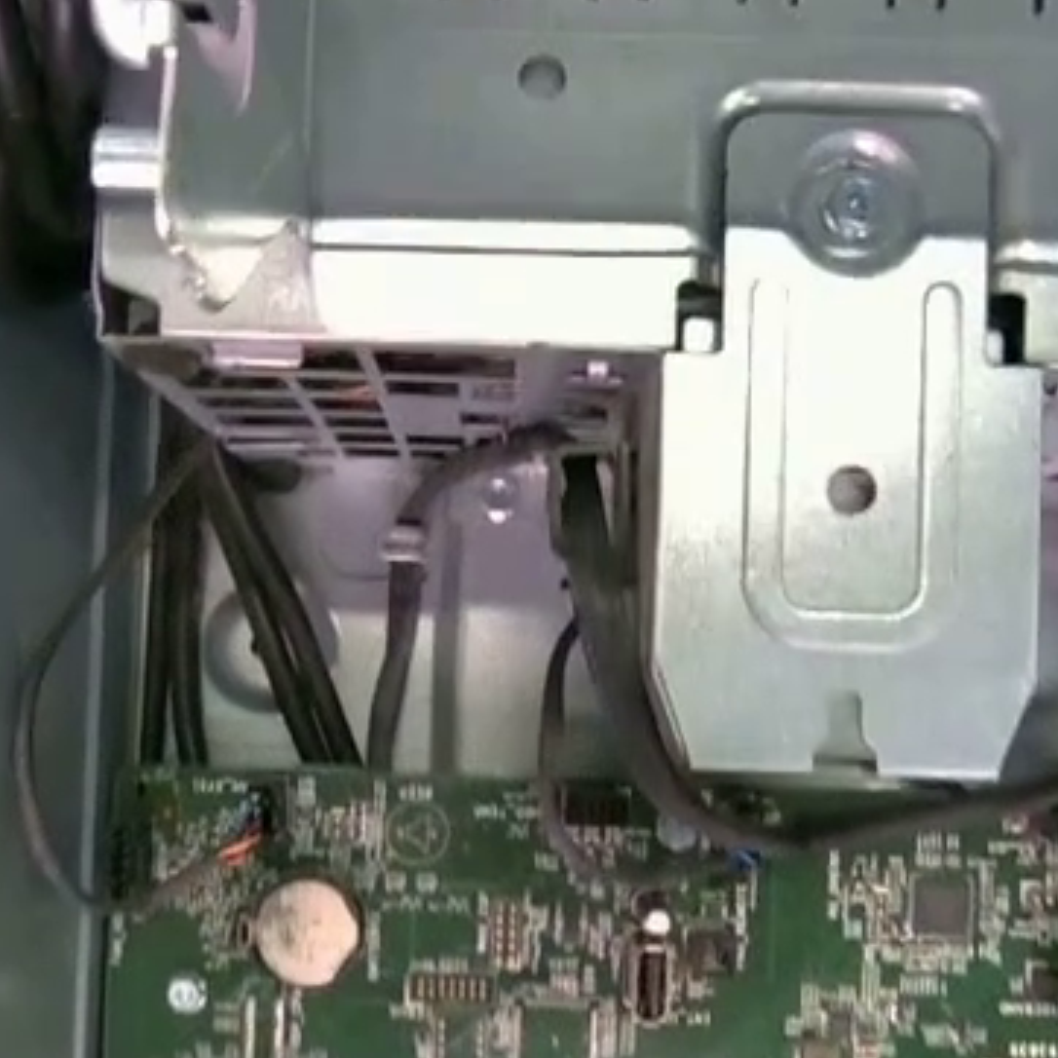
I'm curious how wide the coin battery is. My estimate is 2.1cm.
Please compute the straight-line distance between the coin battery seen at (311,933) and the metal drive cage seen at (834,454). About 13.3cm apart.
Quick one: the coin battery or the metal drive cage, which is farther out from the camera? The coin battery is further.
